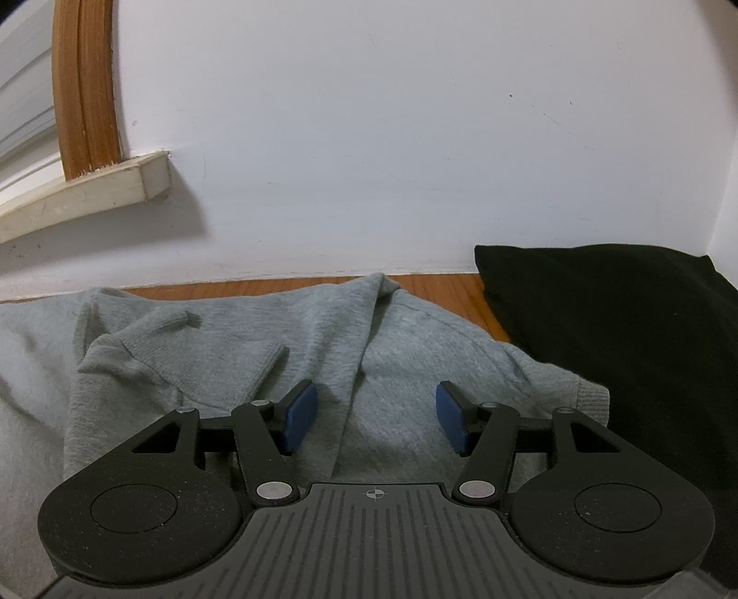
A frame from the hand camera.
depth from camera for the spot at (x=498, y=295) 0.232 m.
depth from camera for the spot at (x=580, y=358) 0.171 m.
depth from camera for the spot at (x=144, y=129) 0.187 m.
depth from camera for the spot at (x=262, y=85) 0.185 m.
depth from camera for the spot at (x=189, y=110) 0.186 m.
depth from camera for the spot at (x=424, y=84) 0.194 m.
